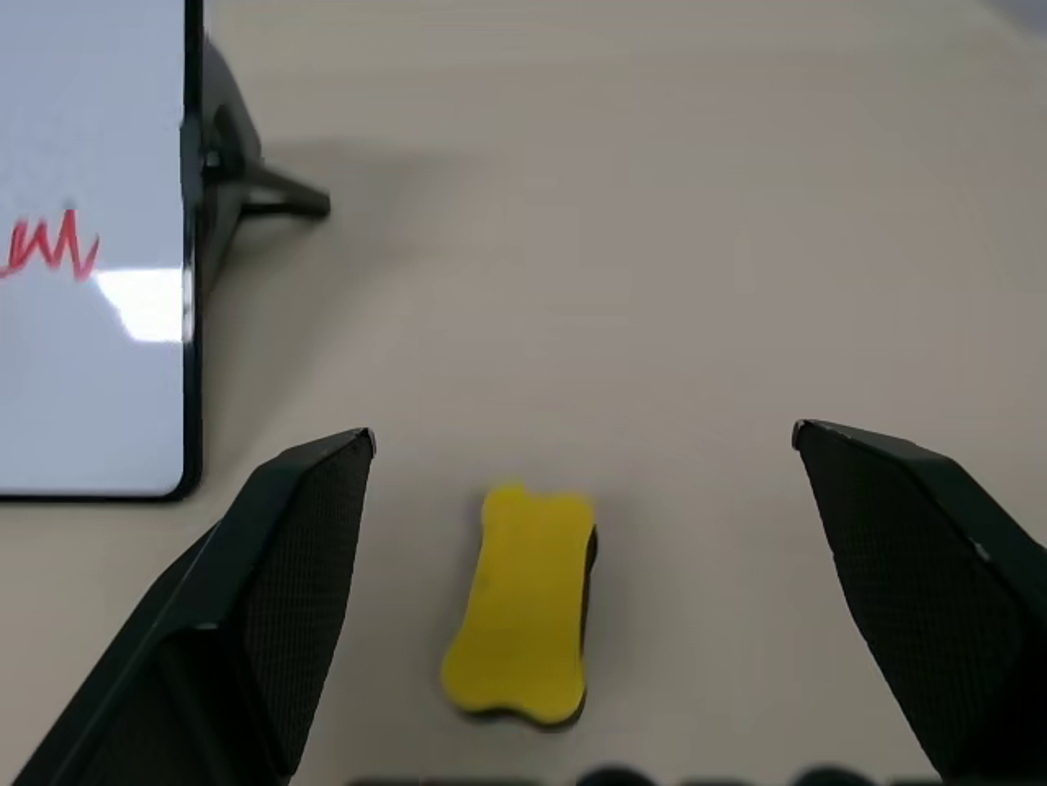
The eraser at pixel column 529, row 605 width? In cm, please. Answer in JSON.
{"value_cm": 3.4}

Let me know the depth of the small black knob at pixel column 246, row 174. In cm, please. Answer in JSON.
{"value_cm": 24.4}

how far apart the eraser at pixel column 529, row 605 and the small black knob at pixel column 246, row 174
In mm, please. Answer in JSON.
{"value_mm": 189}

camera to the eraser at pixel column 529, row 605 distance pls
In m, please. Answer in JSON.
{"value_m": 0.184}

